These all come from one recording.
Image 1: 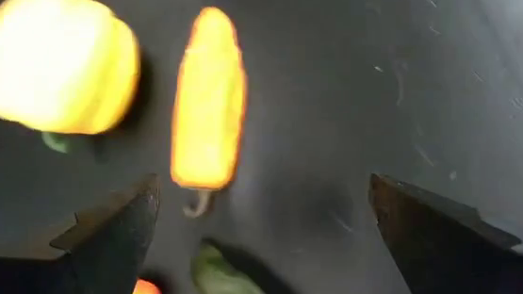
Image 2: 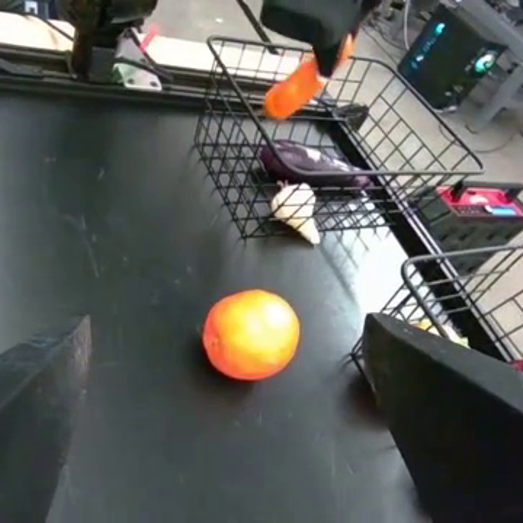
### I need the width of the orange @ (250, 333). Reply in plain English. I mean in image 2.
A gripper closing on the orange @ (250, 333) needs an opening of about 8.1 cm.

